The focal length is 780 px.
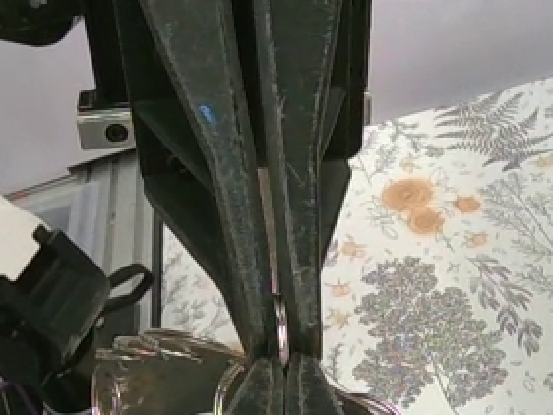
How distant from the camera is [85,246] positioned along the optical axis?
753 millimetres

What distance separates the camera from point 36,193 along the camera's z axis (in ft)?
2.79

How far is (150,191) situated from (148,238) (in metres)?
0.54

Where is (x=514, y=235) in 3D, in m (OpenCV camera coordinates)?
(0.190, 0.022, 0.614)

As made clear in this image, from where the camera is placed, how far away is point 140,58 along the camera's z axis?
0.18 meters

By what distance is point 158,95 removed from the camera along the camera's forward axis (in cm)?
18.9

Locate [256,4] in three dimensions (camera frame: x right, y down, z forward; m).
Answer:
(-0.004, -0.040, 0.158)

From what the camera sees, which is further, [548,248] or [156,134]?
[548,248]

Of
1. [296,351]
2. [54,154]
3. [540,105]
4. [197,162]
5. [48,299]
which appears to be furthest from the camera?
[54,154]

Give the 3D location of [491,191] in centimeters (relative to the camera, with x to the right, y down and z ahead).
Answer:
(18.3, -1.3, 66.0)

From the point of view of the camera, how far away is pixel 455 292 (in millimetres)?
584

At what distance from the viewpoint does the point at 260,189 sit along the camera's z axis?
15.7 centimetres

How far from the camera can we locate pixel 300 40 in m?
0.16

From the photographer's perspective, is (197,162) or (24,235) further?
(24,235)

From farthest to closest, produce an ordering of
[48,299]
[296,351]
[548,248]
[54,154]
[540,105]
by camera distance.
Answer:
[54,154]
[540,105]
[548,248]
[48,299]
[296,351]

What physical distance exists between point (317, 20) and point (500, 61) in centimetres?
70.6

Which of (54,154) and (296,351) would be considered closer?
(296,351)

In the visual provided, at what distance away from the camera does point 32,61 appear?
2.532 ft

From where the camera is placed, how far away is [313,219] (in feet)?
0.49

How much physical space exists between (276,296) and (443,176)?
22.22 inches

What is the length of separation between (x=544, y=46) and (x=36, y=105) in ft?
1.72

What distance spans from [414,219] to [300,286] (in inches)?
20.66

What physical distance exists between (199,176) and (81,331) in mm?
377
